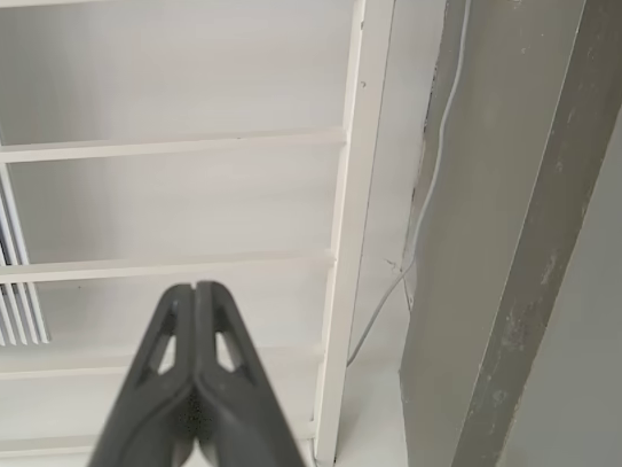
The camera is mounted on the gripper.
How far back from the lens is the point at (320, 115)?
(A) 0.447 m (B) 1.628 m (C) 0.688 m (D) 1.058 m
(D)
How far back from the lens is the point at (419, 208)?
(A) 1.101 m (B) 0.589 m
(A)
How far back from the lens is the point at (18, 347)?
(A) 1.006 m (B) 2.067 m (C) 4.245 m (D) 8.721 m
(A)
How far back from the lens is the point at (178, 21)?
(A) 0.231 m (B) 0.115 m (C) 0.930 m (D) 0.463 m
(C)
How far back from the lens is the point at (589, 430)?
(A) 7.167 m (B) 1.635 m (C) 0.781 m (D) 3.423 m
(C)
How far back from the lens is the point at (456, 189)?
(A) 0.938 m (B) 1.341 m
(A)
